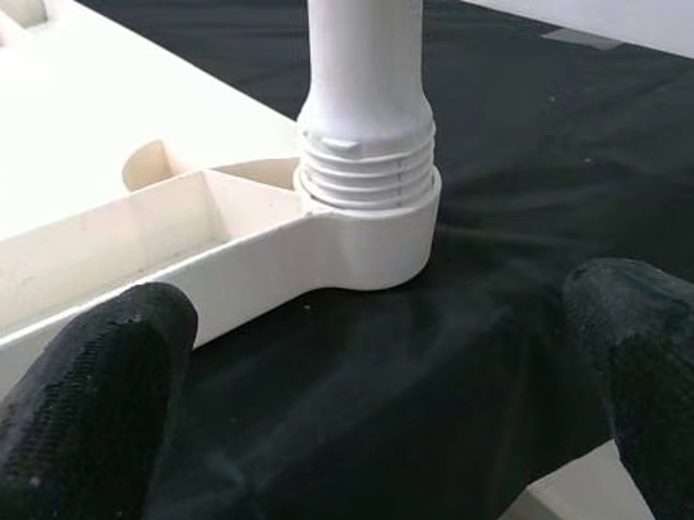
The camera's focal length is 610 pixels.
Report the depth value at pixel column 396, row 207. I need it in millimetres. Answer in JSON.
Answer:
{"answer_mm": 207}
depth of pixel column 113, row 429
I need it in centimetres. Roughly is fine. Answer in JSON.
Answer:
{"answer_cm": 7}
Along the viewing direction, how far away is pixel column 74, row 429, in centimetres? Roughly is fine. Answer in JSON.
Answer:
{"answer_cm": 7}
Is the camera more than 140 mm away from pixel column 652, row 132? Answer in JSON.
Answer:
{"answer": true}
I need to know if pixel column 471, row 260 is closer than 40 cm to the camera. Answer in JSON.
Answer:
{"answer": true}
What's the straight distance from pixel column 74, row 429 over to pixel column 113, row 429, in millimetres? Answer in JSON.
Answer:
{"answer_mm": 6}
